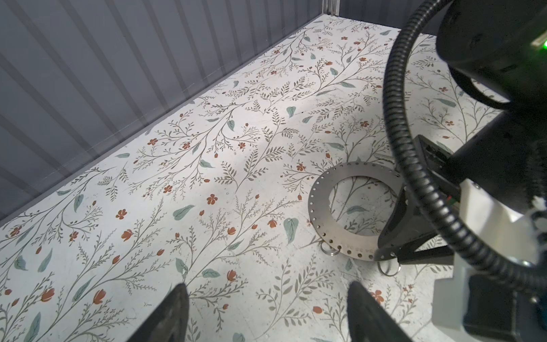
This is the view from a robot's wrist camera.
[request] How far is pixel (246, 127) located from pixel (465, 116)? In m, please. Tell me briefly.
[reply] The distance from pixel (246, 127) to pixel (465, 116) is 0.363 meters.
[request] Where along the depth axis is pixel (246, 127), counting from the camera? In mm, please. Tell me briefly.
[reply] Measured from the camera, pixel (246, 127) is 426 millimeters away.
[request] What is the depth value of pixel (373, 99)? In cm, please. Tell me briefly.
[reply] The camera is separated from pixel (373, 99) by 42.6 centimeters.
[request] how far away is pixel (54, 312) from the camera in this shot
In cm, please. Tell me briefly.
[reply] In camera coordinates, pixel (54, 312) has a depth of 27.1 centimeters.
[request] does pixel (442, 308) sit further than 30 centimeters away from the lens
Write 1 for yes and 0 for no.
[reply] 0
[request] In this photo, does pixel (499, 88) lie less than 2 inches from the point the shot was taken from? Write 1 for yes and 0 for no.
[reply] 0
